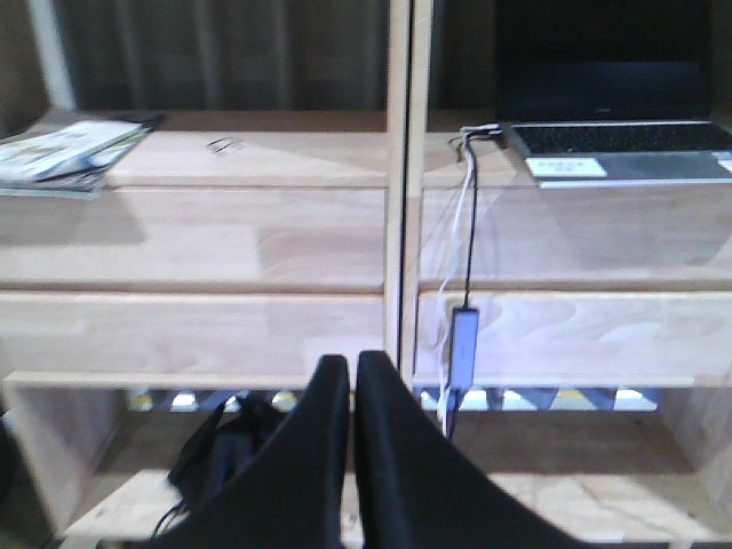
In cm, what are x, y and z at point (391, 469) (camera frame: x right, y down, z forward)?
(0.5, 2.9, 7.5)

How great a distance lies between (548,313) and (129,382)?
1.993 feet

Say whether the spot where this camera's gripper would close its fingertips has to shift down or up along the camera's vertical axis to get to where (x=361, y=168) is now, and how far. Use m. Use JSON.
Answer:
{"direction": "up", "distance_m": 0.131}

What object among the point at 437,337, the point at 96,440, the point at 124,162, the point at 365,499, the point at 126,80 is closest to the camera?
the point at 365,499

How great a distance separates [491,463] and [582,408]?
0.277m

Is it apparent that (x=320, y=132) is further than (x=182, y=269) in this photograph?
Yes

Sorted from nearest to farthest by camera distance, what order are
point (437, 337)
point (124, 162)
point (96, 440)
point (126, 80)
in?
point (124, 162) < point (437, 337) < point (126, 80) < point (96, 440)

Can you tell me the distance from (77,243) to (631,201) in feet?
2.279

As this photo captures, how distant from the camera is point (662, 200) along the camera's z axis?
682 mm

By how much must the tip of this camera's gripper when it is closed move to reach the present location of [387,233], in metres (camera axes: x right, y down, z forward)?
(0.042, -0.052, 0.592)

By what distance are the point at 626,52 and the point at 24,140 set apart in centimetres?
84.4

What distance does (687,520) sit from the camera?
99.9 cm

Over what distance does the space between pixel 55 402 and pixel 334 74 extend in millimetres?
739

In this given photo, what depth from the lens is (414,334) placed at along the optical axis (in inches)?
30.71

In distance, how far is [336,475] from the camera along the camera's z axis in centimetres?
7.7

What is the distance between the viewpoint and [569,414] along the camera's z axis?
1.237 metres

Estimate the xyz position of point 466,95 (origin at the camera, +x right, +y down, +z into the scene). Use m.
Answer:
(0.199, -0.276, 1.002)

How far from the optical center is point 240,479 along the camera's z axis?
73 mm

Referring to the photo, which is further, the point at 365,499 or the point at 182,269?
the point at 182,269

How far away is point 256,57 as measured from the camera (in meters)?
1.009

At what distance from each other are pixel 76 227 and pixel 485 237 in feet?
1.704

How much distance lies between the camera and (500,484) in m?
1.084

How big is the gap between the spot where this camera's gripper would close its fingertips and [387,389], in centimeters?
2.4

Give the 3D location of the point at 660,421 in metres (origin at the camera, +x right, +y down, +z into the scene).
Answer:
(0.646, 0.359, 1.201)

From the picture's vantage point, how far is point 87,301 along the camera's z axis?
77.5 centimetres

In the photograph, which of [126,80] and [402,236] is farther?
[126,80]

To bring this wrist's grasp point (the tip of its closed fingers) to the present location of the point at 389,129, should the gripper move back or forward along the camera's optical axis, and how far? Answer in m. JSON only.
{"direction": "forward", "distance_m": 0.531}
